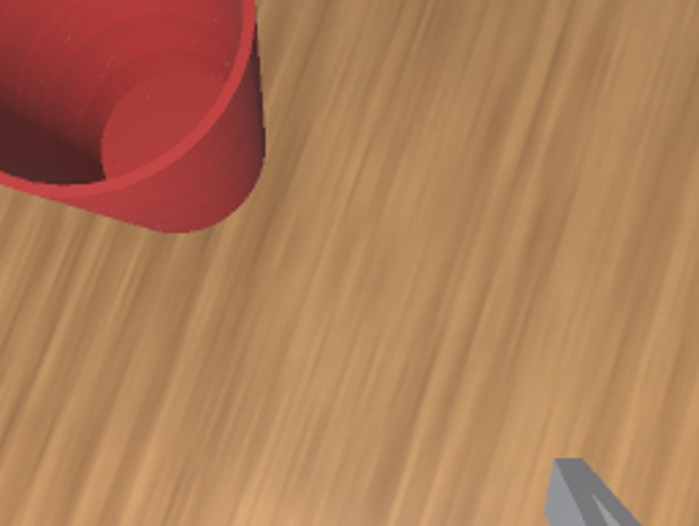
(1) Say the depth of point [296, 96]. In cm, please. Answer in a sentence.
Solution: Measured from the camera, point [296, 96] is 35.3 cm away.
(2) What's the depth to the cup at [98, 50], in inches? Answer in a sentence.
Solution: The range from the camera to the cup at [98, 50] is 12.7 in.
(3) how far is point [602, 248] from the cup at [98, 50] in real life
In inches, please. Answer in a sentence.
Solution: The real-world distance between the cup at [98, 50] and point [602, 248] is approximately 7.1 in.
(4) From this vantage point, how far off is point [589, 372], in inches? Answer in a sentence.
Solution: Seen from the camera, point [589, 372] lies at a depth of 13.1 in.
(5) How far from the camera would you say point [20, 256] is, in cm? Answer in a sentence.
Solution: The camera is separated from point [20, 256] by 35.0 cm.
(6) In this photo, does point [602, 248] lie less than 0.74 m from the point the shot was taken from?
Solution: yes
